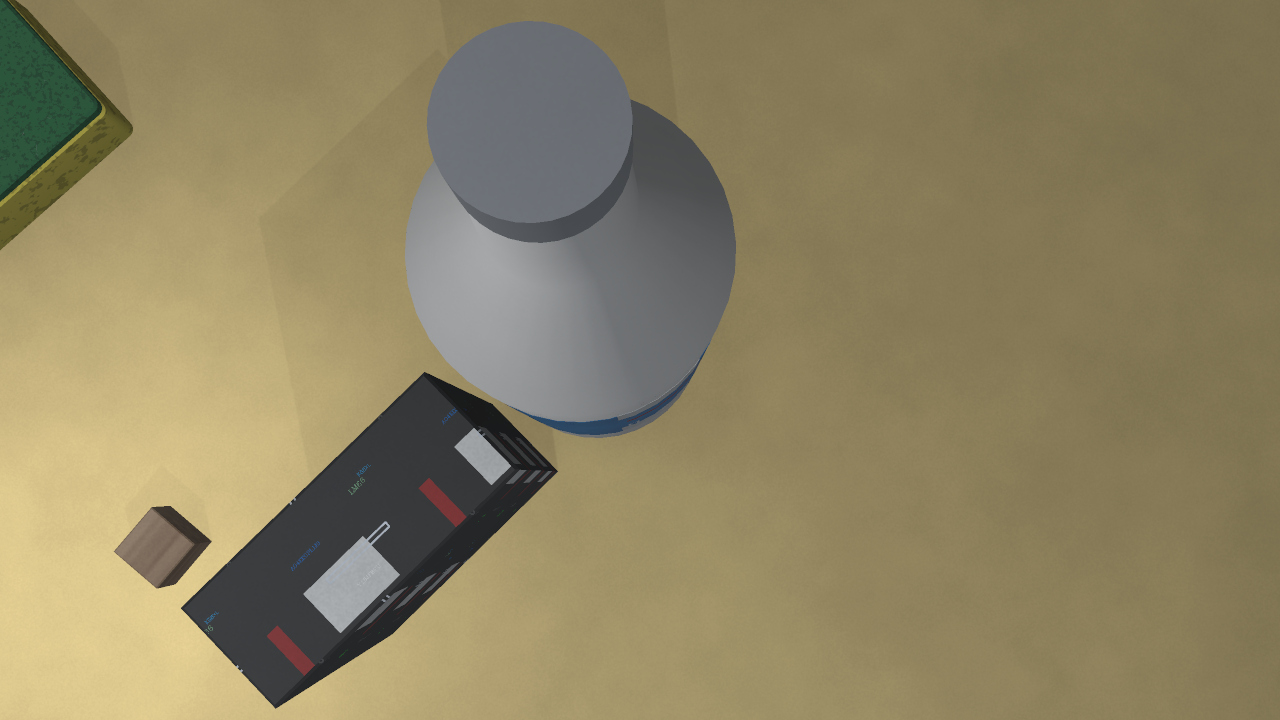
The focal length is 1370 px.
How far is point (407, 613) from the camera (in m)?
0.459
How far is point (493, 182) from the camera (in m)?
0.199
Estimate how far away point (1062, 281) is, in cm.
50.1
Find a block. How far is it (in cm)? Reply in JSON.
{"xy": [162, 546], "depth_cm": 47.4}
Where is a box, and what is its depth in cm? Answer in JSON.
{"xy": [369, 538], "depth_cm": 33.7}
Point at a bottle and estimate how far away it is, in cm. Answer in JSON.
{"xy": [565, 235], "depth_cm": 21.3}
